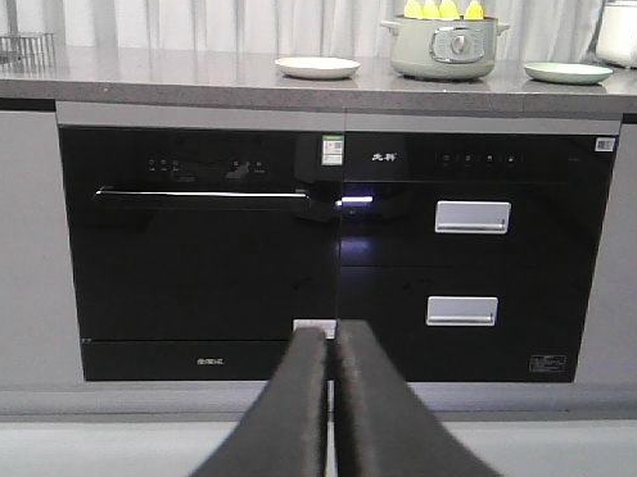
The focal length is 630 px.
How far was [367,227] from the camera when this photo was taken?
1402mm

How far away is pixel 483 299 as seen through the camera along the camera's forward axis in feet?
4.863

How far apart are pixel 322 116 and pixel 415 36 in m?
0.282

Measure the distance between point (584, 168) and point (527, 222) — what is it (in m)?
0.166

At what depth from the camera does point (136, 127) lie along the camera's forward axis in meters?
1.294

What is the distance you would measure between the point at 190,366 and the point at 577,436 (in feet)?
3.064

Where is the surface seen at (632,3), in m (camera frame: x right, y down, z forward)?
(0.842, -0.633, 1.685)

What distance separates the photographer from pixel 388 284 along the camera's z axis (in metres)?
1.458

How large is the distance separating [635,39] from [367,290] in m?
0.996

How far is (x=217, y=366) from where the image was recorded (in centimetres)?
151.8

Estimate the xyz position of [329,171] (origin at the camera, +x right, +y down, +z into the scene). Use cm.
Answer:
(2.3, -14.3, 134.7)

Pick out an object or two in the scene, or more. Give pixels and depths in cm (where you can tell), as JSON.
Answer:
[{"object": "corn", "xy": [443, 9]}, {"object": "black built-in appliances", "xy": [330, 253], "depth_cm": 142.0}, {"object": "grey-green pot", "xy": [443, 50], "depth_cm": 134.3}, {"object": "counter", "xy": [125, 76]}, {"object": "white plate", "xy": [317, 68]}, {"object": "pale green plate", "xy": [569, 72], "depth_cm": 145.5}]

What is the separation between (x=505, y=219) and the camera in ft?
4.613

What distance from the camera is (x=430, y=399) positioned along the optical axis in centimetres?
159.1

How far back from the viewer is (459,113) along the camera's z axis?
4.289ft

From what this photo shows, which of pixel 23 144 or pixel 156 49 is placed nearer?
pixel 23 144

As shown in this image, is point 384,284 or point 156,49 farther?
point 156,49

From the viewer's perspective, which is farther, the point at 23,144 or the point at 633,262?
the point at 633,262
